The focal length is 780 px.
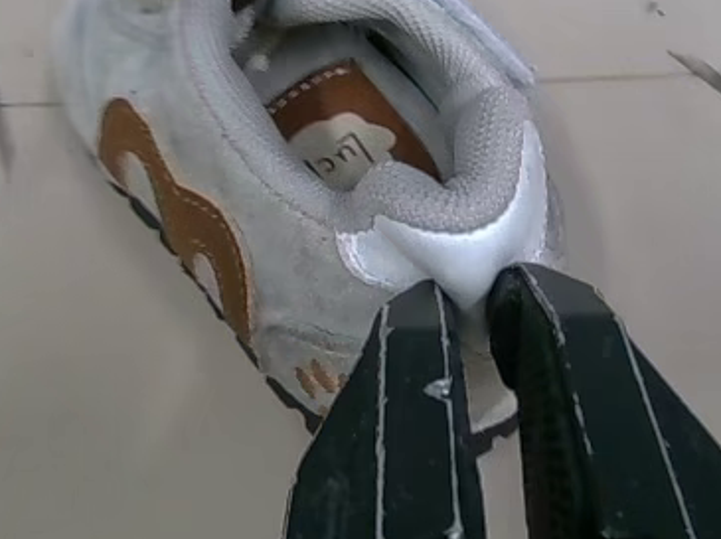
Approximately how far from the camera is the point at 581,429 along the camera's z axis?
66 mm

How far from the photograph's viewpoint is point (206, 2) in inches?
4.99

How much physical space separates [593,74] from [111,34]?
0.126 m

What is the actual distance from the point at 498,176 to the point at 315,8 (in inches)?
1.91

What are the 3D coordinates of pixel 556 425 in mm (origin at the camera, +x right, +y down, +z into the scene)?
(18, 14, 71)

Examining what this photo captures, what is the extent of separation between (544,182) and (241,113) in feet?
0.156

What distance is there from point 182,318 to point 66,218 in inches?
1.72

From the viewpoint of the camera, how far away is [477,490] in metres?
0.063

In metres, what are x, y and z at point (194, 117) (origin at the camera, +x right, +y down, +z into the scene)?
(-0.027, -0.025, 0.126)

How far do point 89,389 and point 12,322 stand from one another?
2.6 cm

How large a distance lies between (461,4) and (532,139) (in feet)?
0.116

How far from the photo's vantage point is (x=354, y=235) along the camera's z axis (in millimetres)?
107

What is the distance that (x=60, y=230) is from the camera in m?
0.185

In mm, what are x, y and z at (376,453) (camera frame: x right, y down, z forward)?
(1, 15, 66)

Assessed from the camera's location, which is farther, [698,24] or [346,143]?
[698,24]

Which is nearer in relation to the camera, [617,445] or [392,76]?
[617,445]

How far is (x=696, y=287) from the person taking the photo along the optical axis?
0.163 m

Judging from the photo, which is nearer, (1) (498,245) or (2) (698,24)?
(1) (498,245)

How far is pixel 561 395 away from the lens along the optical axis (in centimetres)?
7.1

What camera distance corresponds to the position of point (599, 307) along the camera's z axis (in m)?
0.083

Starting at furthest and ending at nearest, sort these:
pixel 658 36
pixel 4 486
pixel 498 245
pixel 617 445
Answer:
1. pixel 658 36
2. pixel 4 486
3. pixel 498 245
4. pixel 617 445

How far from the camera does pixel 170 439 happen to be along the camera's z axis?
5.96 inches

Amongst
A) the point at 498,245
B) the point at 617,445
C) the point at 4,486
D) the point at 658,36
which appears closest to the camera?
the point at 617,445
